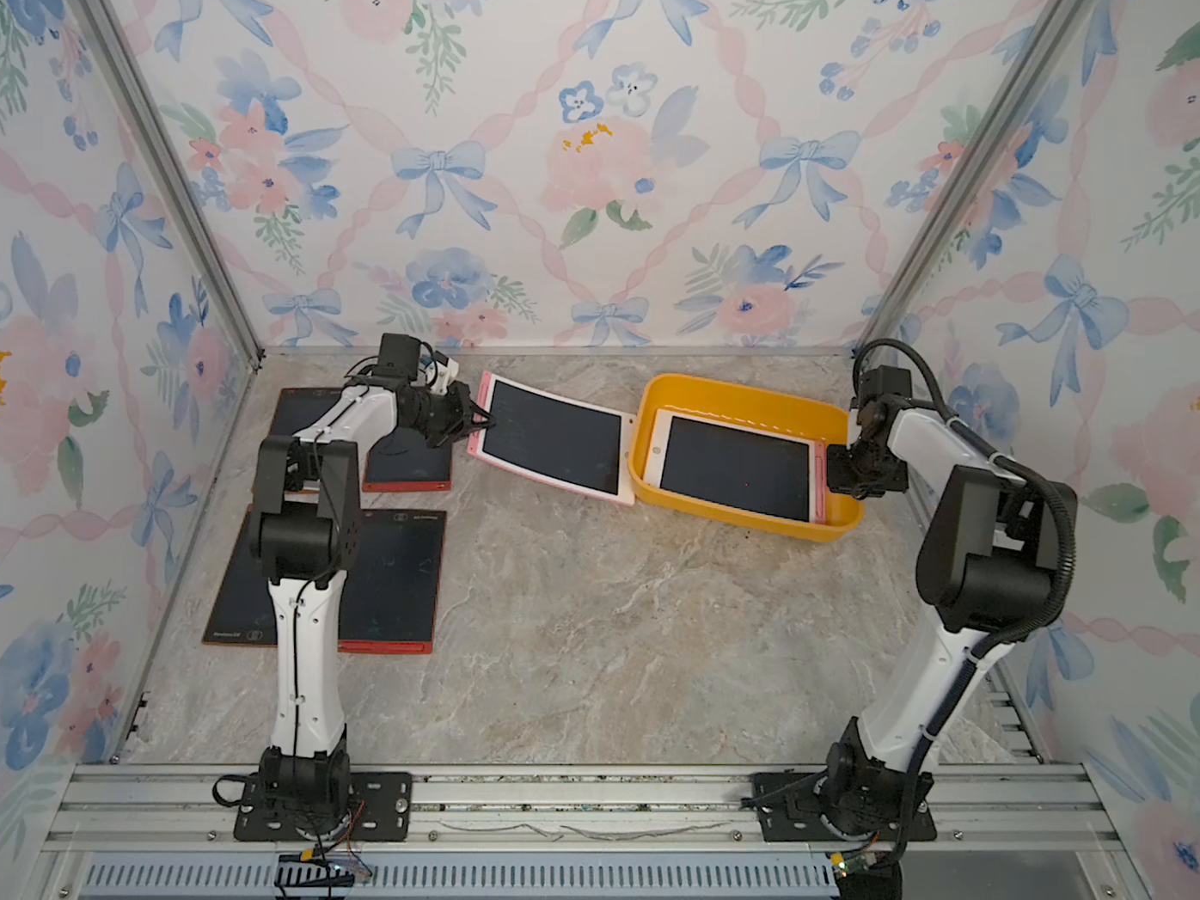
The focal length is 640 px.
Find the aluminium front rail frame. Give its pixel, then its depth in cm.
(476, 833), 74.2 cm
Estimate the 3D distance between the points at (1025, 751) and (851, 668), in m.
0.23
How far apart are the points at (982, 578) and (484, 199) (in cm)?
82.0
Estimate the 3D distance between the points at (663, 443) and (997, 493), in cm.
57.1
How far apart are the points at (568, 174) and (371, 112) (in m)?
0.30
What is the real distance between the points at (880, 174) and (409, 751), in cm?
106.8
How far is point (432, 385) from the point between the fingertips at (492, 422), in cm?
13.1
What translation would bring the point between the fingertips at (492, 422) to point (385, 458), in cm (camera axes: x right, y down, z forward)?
-18.1, 6.1, 4.2
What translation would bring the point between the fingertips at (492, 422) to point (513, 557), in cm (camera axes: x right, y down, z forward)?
3.6, 20.2, -7.1
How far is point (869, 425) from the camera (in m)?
0.77
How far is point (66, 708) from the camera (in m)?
0.77
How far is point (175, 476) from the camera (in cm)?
100.4
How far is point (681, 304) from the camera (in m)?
1.19
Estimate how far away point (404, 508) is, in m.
1.01
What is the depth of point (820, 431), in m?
1.09
